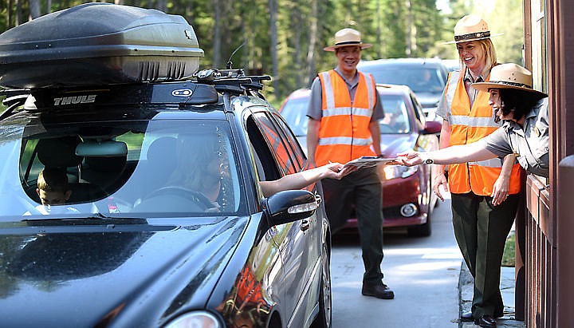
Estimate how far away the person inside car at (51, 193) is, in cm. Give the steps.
Edges: (47, 167), (47, 213)
Real size: about 24.4 cm
Apparent size = 213 - 167 = 46 px
Focal length: about 930 px
Depth = focal length * real size / apparent size = 930 * 24.4 / 46 = 493.3 cm
